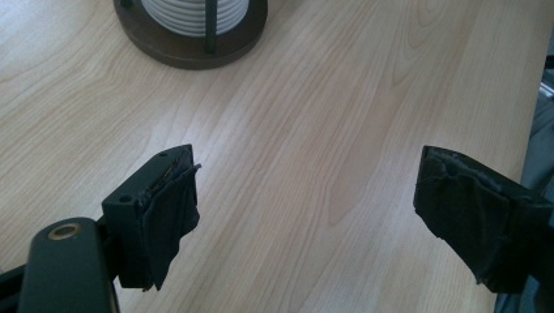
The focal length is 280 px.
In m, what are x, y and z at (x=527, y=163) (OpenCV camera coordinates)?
(0.207, 0.006, 0.232)

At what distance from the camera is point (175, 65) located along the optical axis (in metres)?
0.194

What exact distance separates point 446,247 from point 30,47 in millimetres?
307

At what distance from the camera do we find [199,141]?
0.184m

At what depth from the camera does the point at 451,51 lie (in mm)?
255

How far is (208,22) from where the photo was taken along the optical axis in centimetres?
16.5

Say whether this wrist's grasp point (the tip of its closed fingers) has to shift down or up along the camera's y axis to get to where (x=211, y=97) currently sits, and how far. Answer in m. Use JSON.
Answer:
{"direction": "up", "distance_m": 0.043}

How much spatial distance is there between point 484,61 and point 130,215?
1.029ft

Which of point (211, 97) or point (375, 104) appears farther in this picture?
point (375, 104)

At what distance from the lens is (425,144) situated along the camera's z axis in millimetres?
219

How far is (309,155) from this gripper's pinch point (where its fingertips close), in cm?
8.6

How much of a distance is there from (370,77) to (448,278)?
156 millimetres

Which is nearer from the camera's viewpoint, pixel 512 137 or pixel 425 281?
pixel 425 281

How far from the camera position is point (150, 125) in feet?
0.593

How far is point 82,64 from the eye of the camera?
184mm

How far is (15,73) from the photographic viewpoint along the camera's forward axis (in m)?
0.174

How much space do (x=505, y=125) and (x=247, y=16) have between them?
23.3cm

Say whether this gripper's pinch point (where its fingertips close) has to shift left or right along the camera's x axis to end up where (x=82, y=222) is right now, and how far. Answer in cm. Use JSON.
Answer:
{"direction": "left", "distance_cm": 5.5}

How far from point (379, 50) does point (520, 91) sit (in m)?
0.141

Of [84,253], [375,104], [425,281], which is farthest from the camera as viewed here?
[375,104]

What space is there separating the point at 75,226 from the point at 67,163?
0.126 metres

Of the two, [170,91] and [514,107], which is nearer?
[170,91]

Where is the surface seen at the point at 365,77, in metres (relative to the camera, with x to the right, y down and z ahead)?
(0.070, -0.063, 0.226)

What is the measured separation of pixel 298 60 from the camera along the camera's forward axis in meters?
0.218

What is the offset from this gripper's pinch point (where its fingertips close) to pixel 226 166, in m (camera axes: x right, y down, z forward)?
(-0.042, 0.004, 0.071)

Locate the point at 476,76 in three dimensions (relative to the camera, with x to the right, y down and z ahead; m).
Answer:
(0.178, -0.072, 0.252)

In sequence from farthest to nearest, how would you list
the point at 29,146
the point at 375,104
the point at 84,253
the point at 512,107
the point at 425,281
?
the point at 512,107, the point at 375,104, the point at 425,281, the point at 29,146, the point at 84,253
